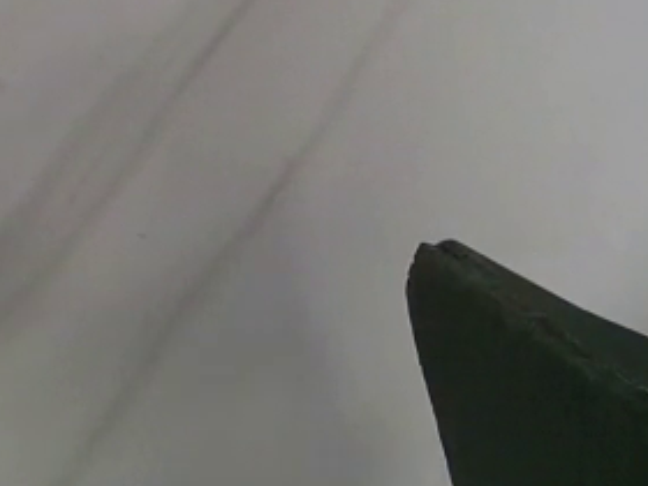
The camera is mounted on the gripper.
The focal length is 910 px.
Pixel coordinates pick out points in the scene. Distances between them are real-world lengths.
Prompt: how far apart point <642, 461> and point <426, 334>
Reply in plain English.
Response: About 64 mm, straight-line.

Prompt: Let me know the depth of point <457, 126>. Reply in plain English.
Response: 219 mm from the camera.

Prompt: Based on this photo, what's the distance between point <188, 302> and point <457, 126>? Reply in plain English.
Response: 75 mm or so.

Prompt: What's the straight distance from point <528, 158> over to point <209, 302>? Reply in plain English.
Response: About 82 mm, straight-line.

